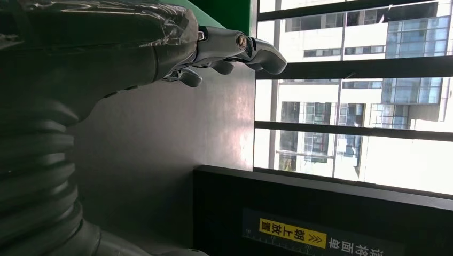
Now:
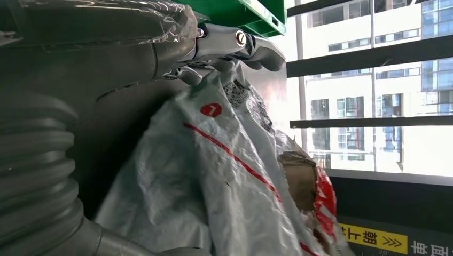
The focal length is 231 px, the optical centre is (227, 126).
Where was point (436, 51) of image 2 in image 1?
[395, 70]
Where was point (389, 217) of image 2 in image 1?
[315, 218]
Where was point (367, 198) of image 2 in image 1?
[300, 201]
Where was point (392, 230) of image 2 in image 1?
[316, 229]
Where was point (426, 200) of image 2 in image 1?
[343, 205]
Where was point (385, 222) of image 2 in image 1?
[312, 222]
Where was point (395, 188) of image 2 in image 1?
[321, 195]
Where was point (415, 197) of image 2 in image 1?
[335, 203]
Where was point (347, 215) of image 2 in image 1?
[283, 215]
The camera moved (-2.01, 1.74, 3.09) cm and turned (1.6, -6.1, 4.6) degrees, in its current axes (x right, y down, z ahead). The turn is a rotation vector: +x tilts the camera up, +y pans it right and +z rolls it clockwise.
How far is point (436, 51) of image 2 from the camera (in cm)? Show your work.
Match in image 1: (395, 70)
Lens distortion: small
With the camera's turn undone = (395, 70) rotated by (-1.6, 6.1, -4.6) degrees = (429, 57)
Shift in x = 429 - 436 = -7 px, too small to triangulate
Depth ≈ 156.2 cm
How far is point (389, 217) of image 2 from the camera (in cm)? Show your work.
Match in image 1: (315, 218)
Lens distortion: small
With the camera's turn undone = (315, 218) rotated by (-1.6, 6.1, -4.6) degrees = (354, 222)
Shift in x = 354 - 389 = -35 px
Pixels from centre = 354 - 227 = 127 px
Depth = (focal length * move right - pixels from centre * move ahead) / shift = (231 * (-2.01) - 127 * 3.09) / (-35) = (-464.31 - 392.43) / (-35) = -856.74 / (-35) = 24.5 cm
